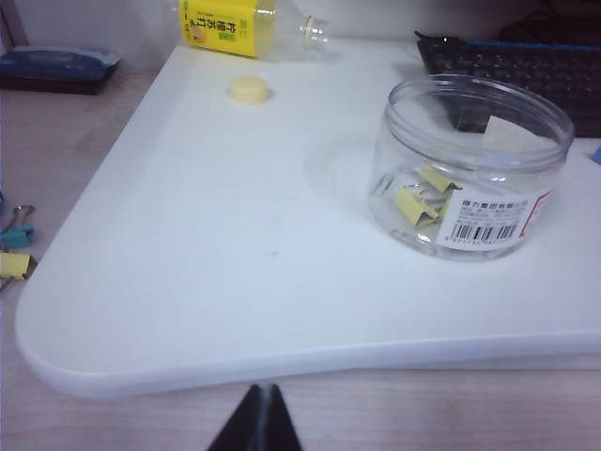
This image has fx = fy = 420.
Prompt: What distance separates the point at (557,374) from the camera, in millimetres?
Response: 253 millimetres

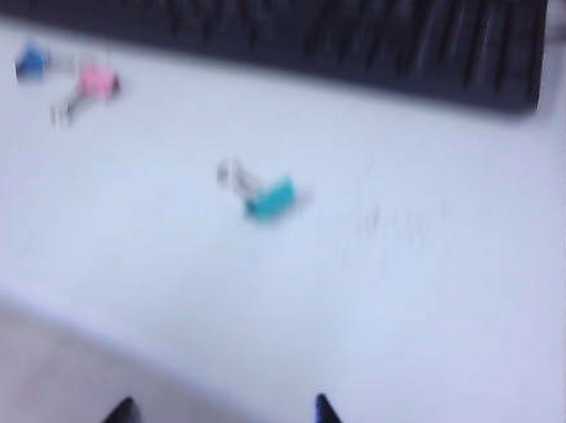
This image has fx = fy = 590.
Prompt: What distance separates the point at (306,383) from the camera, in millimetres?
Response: 254 millimetres

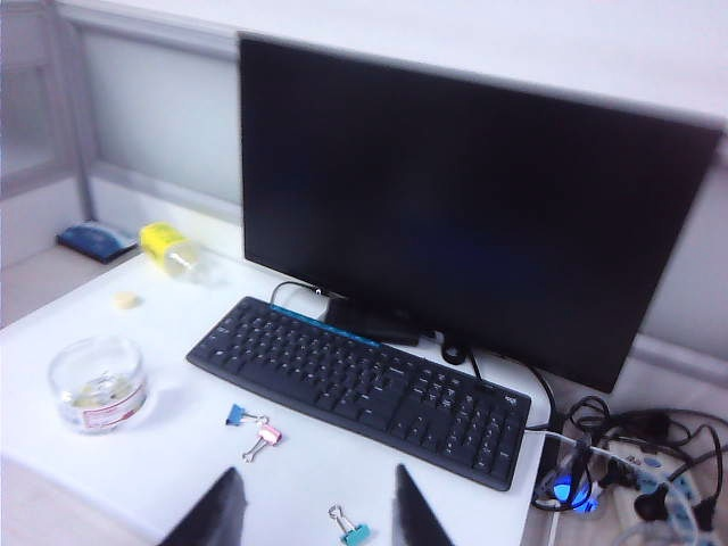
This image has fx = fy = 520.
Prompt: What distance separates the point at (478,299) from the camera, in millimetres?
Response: 633 millimetres

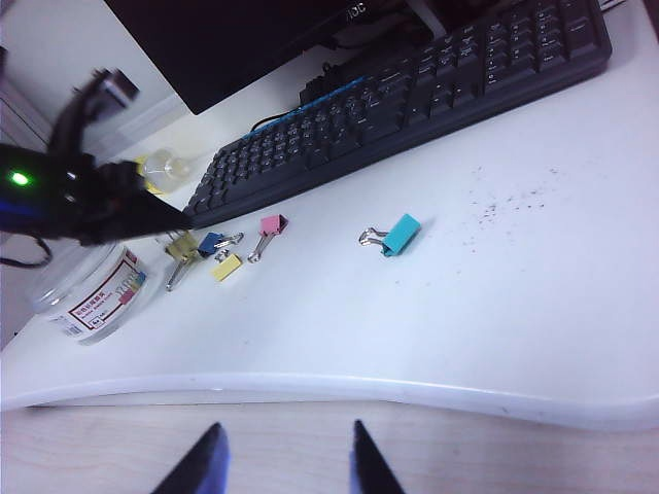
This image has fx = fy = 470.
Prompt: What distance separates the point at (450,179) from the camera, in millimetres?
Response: 319 millimetres

